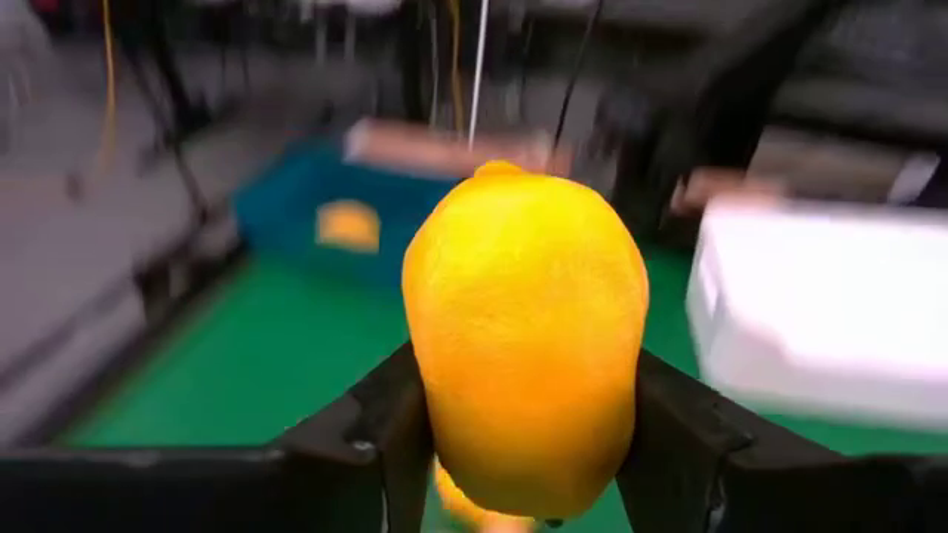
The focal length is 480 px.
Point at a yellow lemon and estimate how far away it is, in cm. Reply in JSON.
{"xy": [526, 333], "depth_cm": 7.3}
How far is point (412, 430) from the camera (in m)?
0.071
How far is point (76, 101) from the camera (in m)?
2.781
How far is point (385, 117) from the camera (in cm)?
247.0
